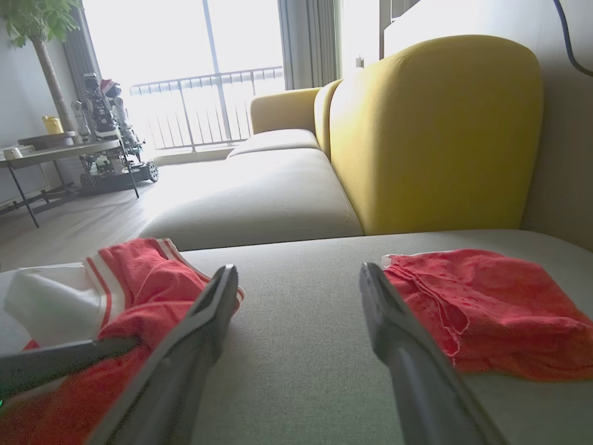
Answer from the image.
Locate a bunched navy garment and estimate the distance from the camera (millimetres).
No bunched navy garment visible
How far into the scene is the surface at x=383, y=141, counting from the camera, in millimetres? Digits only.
622
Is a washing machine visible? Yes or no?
No
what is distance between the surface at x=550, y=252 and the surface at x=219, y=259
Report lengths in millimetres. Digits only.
489
